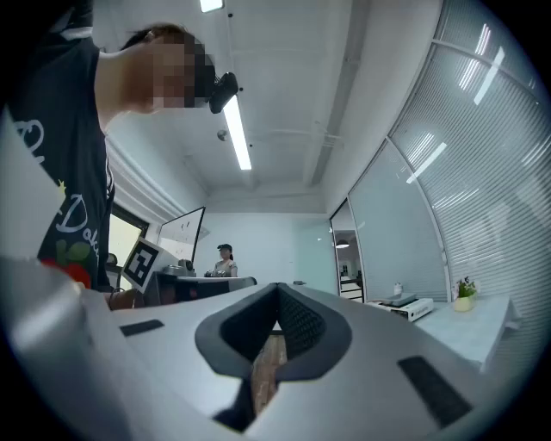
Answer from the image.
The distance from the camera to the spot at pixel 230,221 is 9.9 ft.
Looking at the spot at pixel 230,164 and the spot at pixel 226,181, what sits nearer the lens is the spot at pixel 230,164.
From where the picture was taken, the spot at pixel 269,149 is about 8.2 ft away.
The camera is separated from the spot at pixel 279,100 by 5.3 ft.
